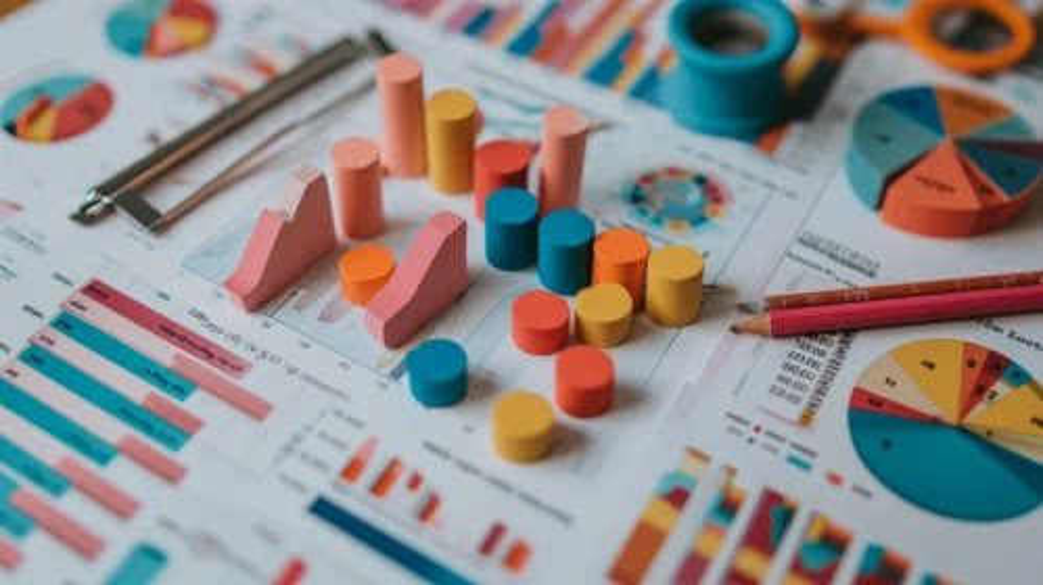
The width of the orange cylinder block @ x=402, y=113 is 1.3cm.
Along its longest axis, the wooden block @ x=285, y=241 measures 4.5cm.
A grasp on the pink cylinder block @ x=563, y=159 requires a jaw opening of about 1.2cm.
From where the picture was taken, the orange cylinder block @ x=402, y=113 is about 52.8cm away.
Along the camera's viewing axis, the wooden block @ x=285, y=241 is 49.5cm out.
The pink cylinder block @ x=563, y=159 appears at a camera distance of 51.1cm.
